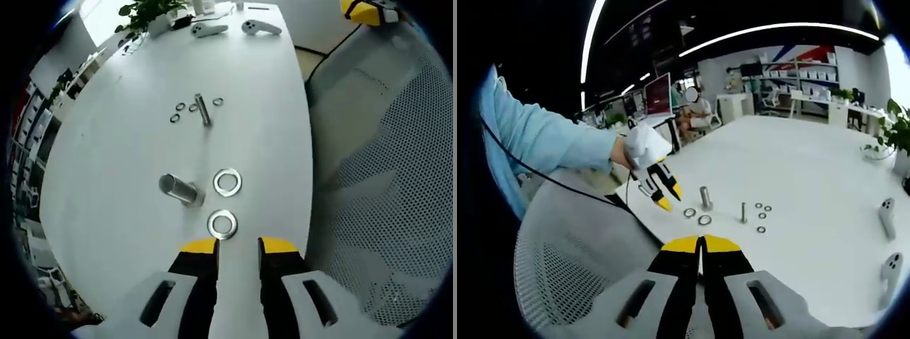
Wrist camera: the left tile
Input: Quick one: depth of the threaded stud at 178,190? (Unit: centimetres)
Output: 13.1 cm
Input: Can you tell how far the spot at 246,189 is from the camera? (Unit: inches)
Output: 7.2 in
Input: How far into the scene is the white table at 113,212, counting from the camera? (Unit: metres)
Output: 0.183 m
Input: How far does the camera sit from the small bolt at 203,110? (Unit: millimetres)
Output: 183 mm
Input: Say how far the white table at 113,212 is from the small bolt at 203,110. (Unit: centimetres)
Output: 22.0 cm
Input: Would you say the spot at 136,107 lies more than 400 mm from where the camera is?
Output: no
